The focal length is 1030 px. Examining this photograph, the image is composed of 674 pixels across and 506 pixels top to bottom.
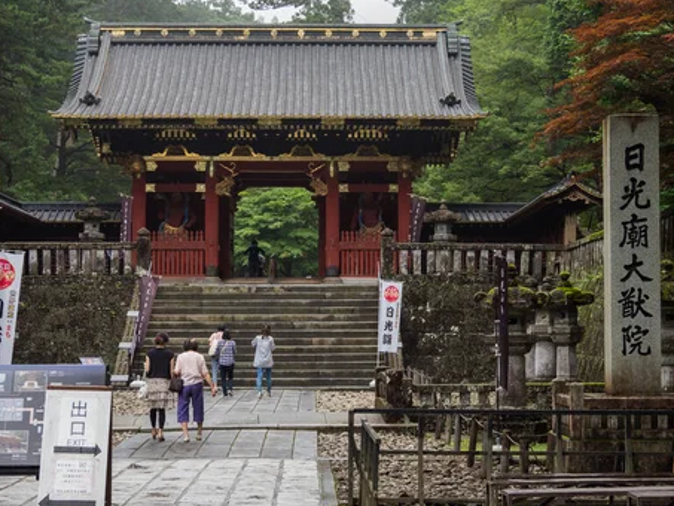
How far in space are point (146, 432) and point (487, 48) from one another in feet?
85.6

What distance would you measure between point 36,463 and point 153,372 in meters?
5.28

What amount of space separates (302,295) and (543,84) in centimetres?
1409

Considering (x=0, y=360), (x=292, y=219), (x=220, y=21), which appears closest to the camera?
(x=0, y=360)

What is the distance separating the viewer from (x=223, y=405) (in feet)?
59.4

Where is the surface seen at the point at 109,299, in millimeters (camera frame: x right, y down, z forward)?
(-5146, 1059, 23168)

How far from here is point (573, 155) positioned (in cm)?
1814

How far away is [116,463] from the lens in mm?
12022

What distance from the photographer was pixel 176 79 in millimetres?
30106

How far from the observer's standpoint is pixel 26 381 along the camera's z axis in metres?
8.80

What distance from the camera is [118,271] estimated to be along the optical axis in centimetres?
2367

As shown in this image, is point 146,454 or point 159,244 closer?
point 146,454

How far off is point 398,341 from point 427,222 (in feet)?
31.5

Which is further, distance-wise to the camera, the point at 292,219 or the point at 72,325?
the point at 292,219

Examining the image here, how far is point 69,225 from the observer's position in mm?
30447

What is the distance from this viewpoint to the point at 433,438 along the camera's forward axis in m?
14.4

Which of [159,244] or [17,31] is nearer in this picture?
[159,244]

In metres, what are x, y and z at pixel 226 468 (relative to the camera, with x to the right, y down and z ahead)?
(-1.25, 2.45, 11.67)

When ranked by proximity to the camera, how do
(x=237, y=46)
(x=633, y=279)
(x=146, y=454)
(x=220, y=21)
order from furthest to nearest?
1. (x=220, y=21)
2. (x=237, y=46)
3. (x=146, y=454)
4. (x=633, y=279)

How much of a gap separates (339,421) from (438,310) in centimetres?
813

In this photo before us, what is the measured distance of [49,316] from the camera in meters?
23.1

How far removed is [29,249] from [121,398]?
6.12 m

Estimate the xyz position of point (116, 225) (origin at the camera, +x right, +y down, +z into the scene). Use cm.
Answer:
(-654, -82, 3042)
